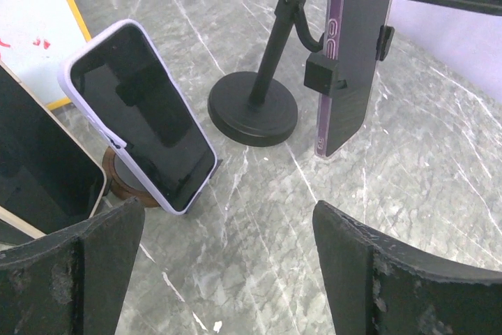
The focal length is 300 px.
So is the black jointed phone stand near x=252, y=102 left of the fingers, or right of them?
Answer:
Right
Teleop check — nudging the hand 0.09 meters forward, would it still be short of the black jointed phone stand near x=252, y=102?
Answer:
Yes
